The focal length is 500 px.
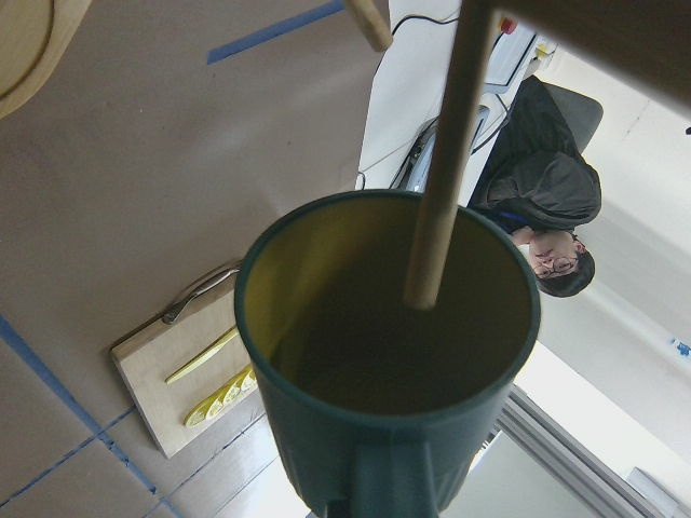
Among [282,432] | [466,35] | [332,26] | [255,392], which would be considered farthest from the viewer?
[255,392]

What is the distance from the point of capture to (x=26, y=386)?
438mm

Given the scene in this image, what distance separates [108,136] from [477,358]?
0.288 metres

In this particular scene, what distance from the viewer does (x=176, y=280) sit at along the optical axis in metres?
0.497

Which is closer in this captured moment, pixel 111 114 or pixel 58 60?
pixel 58 60

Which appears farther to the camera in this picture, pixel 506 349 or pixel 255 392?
pixel 255 392

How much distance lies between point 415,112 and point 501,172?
78.5 centimetres

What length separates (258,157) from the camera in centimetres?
46.6

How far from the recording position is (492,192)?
1.615 m

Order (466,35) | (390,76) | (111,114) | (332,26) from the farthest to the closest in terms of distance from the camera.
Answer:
(390,76) → (332,26) → (111,114) → (466,35)

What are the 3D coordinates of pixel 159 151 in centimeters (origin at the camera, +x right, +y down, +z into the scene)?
(-14.0, -8.3, 37.6)

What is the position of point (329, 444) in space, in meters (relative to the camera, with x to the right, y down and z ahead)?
(-0.004, 0.043, 0.119)

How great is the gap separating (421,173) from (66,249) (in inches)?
29.08

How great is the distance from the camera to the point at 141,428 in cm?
65.5

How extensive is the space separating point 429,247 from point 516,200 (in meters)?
1.592

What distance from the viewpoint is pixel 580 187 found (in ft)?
5.064

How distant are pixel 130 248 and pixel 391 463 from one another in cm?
37.0

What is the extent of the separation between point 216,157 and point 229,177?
0.031 metres

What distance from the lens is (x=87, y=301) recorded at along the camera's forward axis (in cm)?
42.5

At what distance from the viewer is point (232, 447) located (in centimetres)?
99.0

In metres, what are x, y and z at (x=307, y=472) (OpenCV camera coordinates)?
(-0.011, 0.059, 0.140)

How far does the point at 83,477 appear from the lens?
62.2 cm

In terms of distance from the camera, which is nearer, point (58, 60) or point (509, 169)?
point (58, 60)
